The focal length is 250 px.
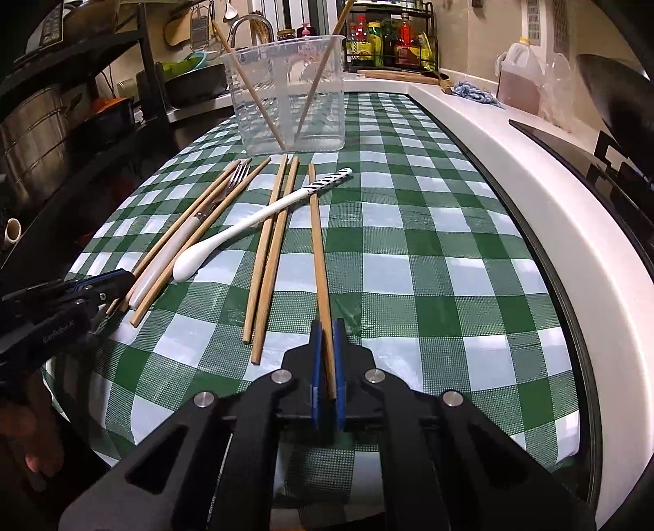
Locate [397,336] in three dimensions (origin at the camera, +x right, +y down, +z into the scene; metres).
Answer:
(0.037, 0.036, 0.125)

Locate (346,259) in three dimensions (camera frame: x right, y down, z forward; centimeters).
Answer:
(1.3, -0.6, 16.4)

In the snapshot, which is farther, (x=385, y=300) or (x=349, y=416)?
(x=385, y=300)

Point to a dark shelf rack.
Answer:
[75,67]

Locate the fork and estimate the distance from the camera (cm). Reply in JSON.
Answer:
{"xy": [172, 253], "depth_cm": 17.4}

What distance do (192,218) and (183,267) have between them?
0.200 ft

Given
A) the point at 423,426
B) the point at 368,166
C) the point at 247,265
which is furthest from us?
the point at 368,166

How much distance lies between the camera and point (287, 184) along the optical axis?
0.233 metres

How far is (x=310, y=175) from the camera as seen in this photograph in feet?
0.806

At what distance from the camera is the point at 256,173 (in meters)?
0.260

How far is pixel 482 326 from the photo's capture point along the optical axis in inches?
4.81

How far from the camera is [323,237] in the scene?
181mm

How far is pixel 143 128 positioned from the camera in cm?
58.2

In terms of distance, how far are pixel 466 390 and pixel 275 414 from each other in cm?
9.3

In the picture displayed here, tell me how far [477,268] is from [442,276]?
3.0 cm

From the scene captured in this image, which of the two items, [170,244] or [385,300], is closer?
[385,300]

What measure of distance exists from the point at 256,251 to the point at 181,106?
78.1 centimetres

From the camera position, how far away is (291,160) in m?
0.281

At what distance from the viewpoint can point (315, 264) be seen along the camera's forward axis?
16.3 cm
